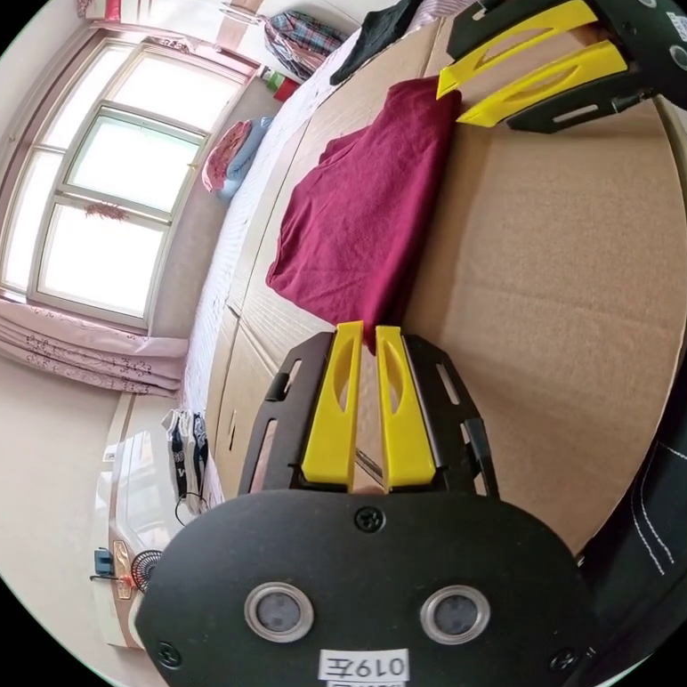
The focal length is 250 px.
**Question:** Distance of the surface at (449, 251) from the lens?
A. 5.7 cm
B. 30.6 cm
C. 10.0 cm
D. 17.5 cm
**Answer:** D

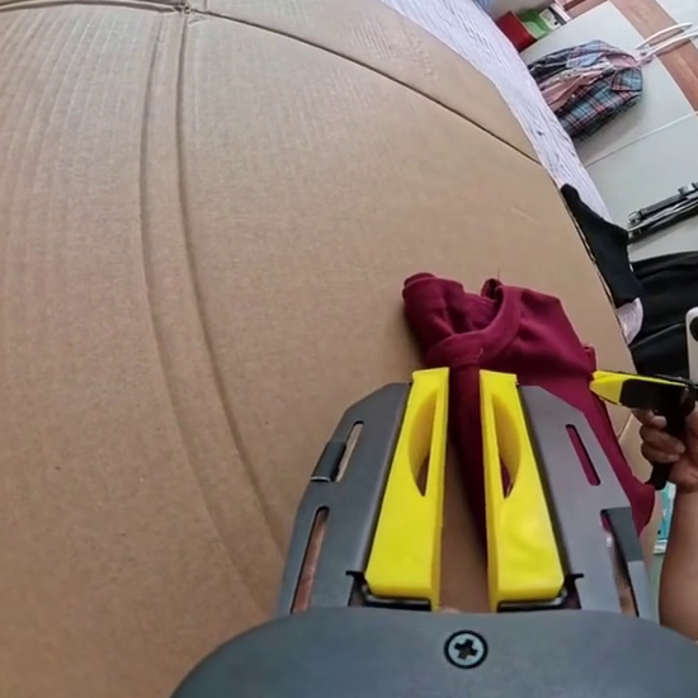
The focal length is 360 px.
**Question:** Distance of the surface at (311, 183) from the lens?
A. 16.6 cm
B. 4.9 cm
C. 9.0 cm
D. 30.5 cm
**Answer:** D

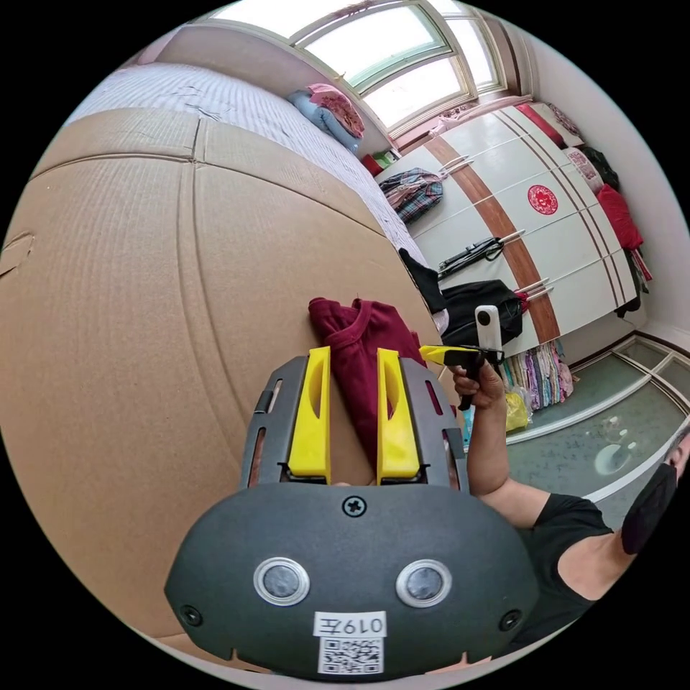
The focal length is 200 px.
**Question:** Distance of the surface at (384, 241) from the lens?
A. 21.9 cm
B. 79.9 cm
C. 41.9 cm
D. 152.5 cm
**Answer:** B

